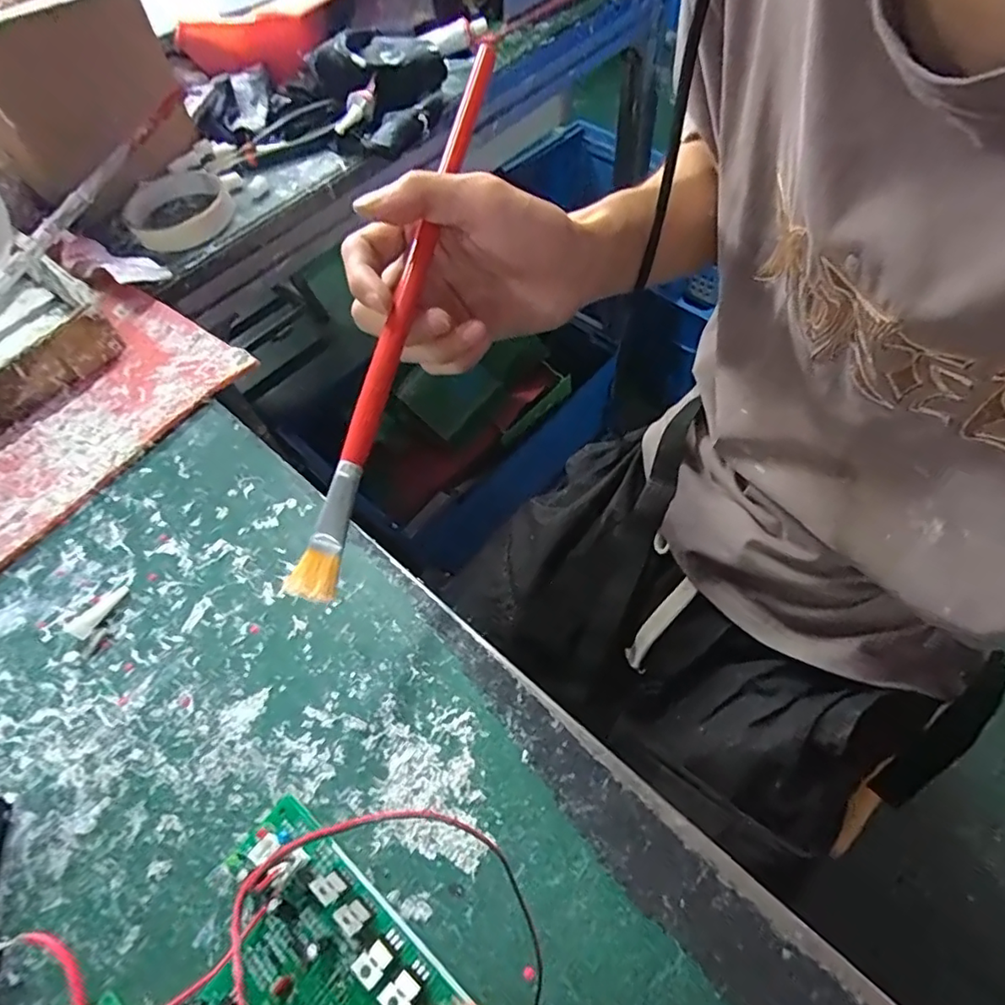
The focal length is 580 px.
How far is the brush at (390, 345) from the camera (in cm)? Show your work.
Edges: (493, 56), (297, 598)
Real size across the view ≈ 24.9 cm
Size in pixels = √((493 - 297)² + (598 - 56)²) = 576 px
Distance = focal length · real size / size in pixels = 580 · 24.9 / 576 = 25.1 cm
